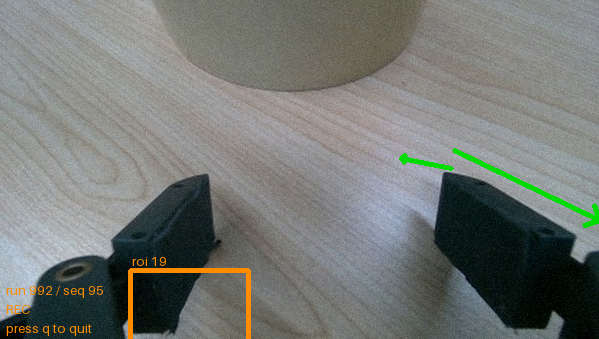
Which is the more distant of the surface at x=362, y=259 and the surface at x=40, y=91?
the surface at x=40, y=91

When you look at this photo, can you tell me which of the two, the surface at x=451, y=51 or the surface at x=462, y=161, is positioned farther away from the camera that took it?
the surface at x=451, y=51

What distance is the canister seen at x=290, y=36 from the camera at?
4.3 inches

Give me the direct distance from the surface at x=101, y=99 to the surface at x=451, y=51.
6.4 inches

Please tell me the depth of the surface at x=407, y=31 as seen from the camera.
5.4 inches

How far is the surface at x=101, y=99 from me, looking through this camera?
5.2 inches

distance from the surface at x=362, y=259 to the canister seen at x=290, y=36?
3.2 inches

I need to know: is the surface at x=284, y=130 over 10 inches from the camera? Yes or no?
no

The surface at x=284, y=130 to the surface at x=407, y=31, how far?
2.8 inches

